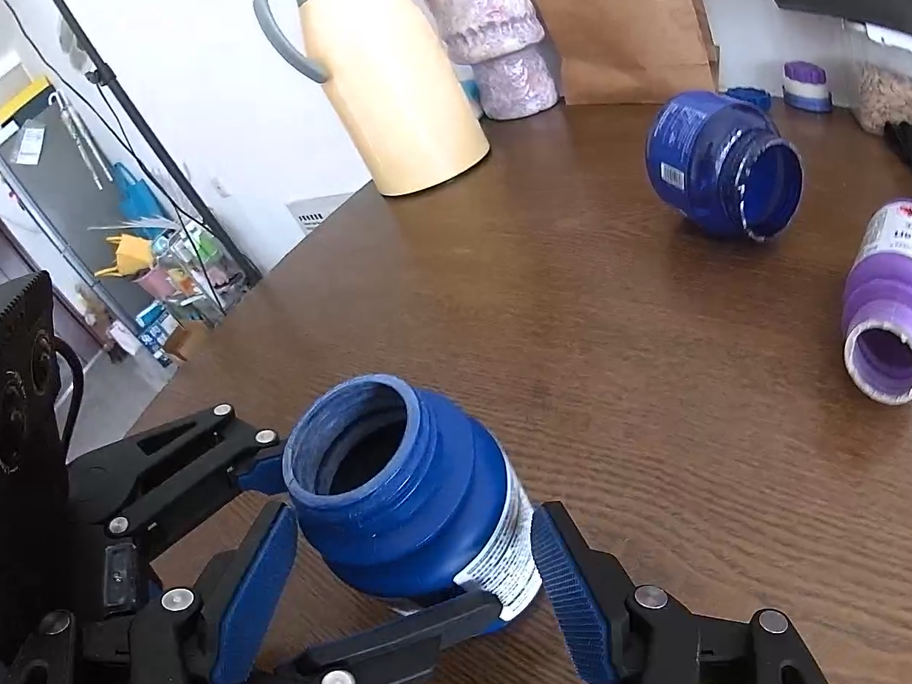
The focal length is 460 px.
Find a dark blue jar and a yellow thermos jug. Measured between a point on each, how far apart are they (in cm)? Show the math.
Dark blue jar: at (407, 496), depth ≈ 10.0 cm
Yellow thermos jug: at (378, 59), depth ≈ 35.2 cm
Difference across the image ≈ 34.1 cm
Depth difference = 35.2 - 10.0 = 25.2 cm
Straight-line distance = sqrt(difference across the image^2 + depth difference^2) = sqrt(34.1^2 + 25.2^2) = 42.4 cm
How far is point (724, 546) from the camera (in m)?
0.132
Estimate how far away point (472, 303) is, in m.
0.288
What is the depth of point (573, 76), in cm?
45.2
